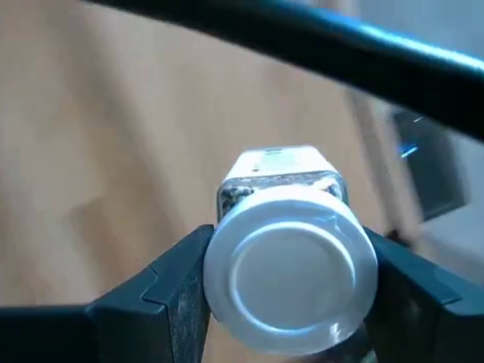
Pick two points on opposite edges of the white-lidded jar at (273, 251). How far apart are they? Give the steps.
True size ≈ 4.2 cm
Edges: (207, 251), (374, 251)
Size in pixels = 374 − 207 = 167 px
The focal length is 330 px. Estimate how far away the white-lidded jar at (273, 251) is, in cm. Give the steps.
Distance = focal length × true size / size in pixels = 330 × 4.2 / 167 = 8.3 cm
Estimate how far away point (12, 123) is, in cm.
33.6
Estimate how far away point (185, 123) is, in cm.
30.5
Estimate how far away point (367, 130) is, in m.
0.33
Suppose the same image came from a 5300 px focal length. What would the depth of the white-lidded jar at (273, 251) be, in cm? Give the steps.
Distance = focal length × true size / size in pixels = 5300 × 4.2 / 167 = 133.3 cm
